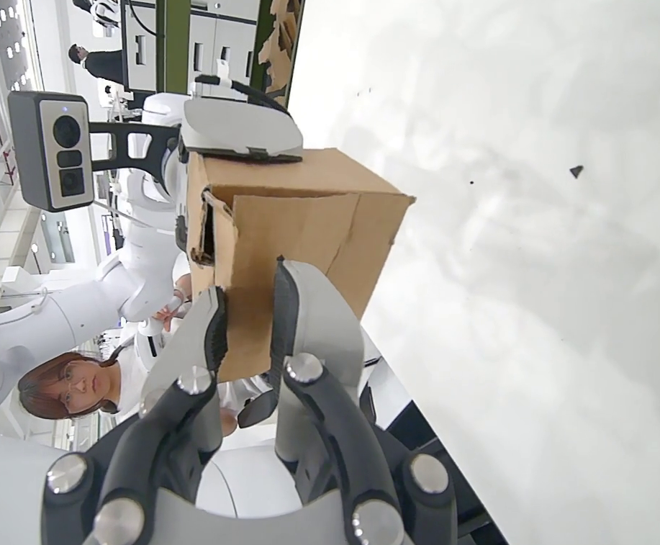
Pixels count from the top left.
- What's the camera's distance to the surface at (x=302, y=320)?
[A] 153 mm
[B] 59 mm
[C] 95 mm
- C
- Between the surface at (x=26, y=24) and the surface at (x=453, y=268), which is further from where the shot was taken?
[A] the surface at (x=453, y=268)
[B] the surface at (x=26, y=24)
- B
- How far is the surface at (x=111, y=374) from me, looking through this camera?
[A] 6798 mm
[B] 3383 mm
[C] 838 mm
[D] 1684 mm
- C
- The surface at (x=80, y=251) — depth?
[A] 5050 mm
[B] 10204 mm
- A
